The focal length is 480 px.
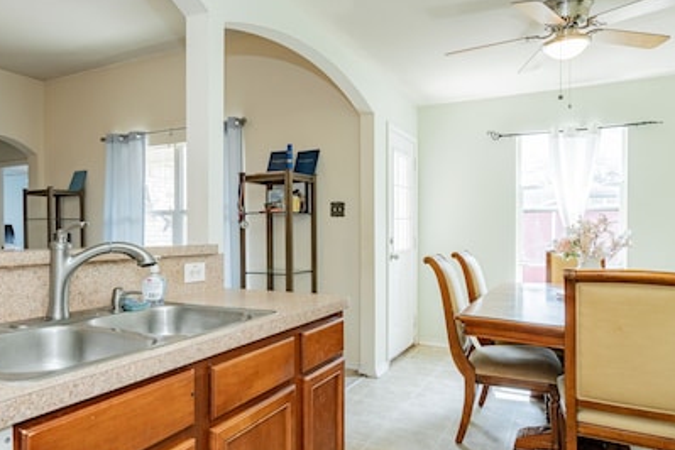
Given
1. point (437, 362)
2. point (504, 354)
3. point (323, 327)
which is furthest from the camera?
point (437, 362)

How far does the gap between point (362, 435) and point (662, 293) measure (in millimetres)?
1723

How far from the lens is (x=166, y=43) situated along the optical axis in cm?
396

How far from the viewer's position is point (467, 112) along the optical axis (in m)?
4.96

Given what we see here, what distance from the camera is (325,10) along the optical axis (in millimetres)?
2973

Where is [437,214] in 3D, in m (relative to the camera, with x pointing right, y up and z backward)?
(1.00, 0.11, -5.04)

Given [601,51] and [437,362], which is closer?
[601,51]

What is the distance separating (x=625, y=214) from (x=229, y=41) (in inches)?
145

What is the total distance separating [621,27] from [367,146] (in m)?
1.84

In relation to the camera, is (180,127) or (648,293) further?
(180,127)

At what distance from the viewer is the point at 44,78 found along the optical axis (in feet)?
15.9

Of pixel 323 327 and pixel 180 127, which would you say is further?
pixel 180 127

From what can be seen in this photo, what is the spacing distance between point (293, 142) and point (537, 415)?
273 cm

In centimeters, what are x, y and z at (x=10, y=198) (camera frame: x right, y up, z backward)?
(-435, 35, -609)

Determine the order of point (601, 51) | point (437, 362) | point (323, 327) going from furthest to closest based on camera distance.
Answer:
1. point (437, 362)
2. point (601, 51)
3. point (323, 327)

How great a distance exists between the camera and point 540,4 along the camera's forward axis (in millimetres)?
2440

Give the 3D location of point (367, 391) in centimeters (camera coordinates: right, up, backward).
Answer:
(21, -124, -360)

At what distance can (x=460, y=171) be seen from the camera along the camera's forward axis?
16.3 ft

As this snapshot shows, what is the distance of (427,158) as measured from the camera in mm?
5099

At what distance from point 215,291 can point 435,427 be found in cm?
173

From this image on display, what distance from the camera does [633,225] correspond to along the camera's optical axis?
440 cm

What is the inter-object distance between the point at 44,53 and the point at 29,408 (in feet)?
14.1

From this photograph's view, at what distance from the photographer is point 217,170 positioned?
86.3 inches
